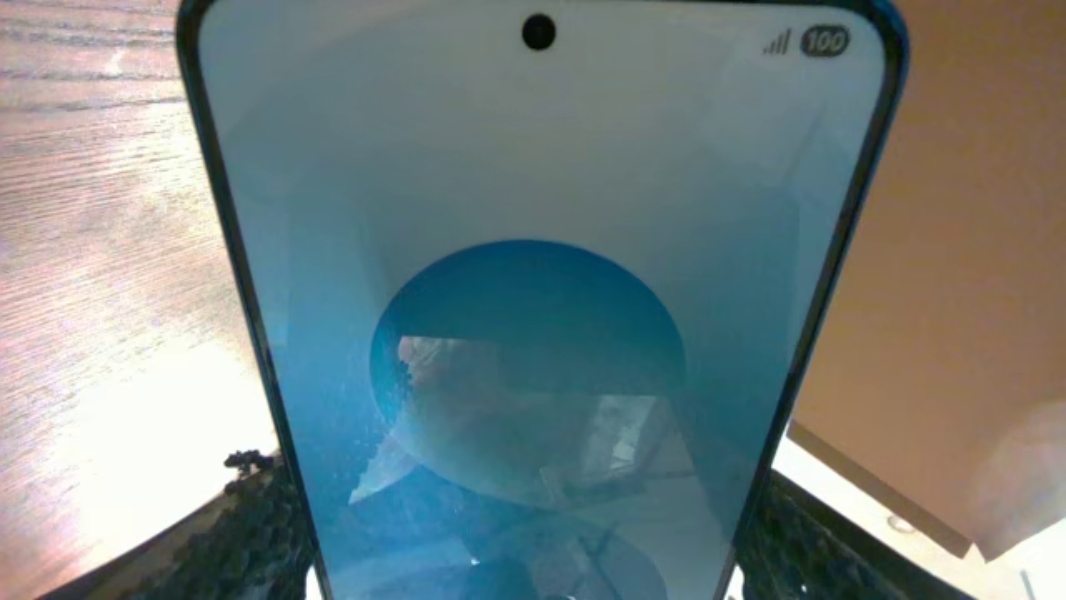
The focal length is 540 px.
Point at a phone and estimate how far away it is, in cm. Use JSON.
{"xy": [538, 185], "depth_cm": 6.5}
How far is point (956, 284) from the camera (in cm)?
71.5
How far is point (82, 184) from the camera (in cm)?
19.1
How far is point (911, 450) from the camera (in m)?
0.81
